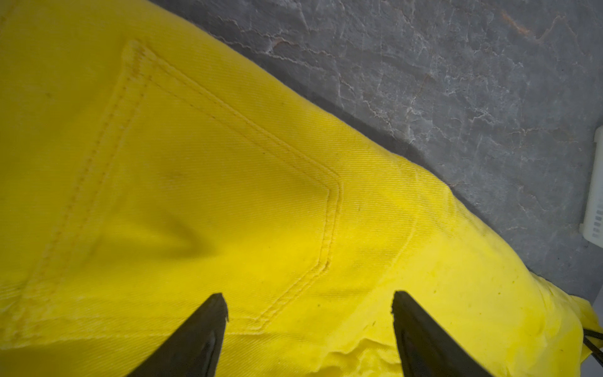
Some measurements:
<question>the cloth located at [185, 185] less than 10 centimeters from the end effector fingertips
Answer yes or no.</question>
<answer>yes</answer>
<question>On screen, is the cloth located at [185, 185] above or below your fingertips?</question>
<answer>above</answer>
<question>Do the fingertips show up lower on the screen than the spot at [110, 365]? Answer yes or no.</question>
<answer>no</answer>
